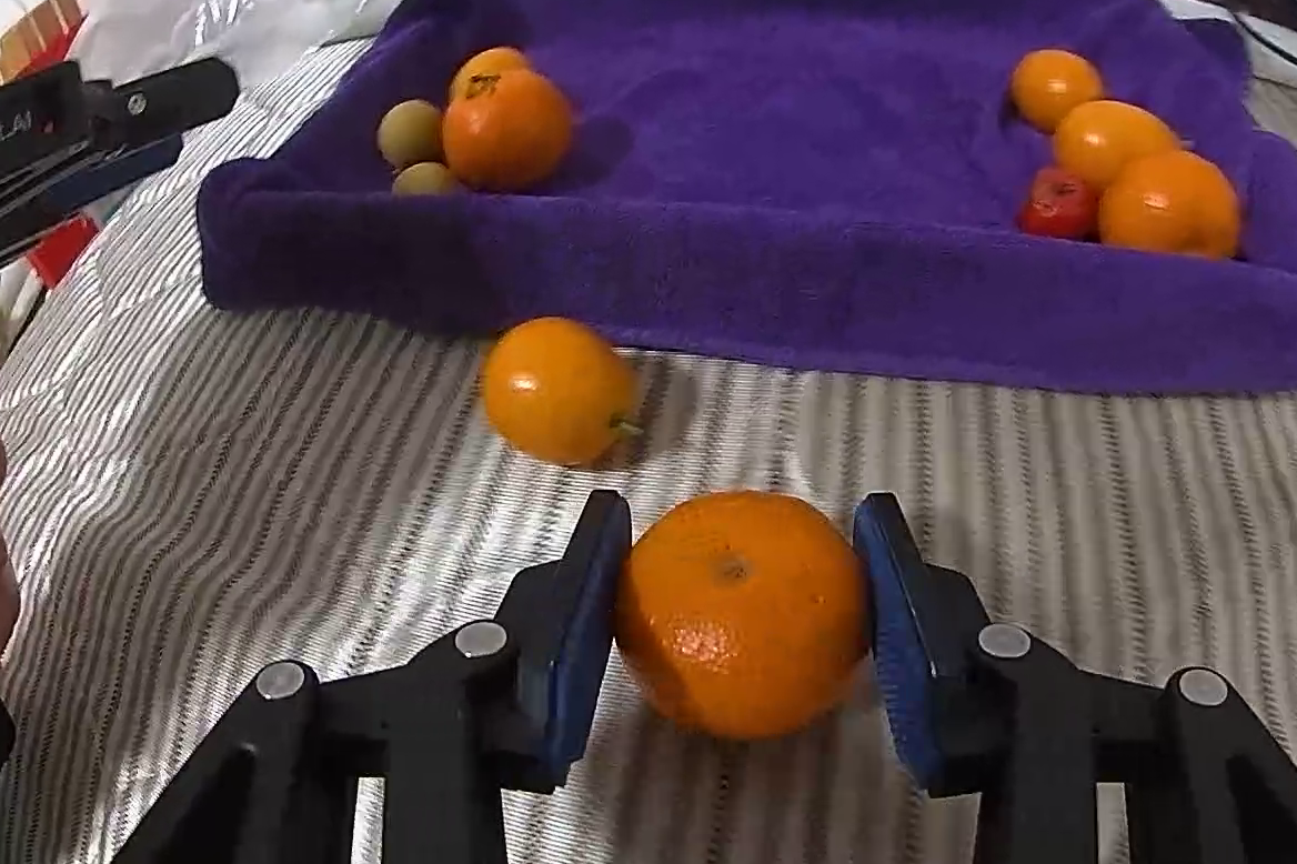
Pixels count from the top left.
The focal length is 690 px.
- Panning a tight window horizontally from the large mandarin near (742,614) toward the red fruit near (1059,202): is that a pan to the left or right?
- right
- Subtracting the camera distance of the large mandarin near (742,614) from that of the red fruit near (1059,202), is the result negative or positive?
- positive
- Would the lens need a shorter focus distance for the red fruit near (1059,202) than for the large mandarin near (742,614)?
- no
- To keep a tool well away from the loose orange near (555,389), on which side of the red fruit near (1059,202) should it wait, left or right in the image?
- right
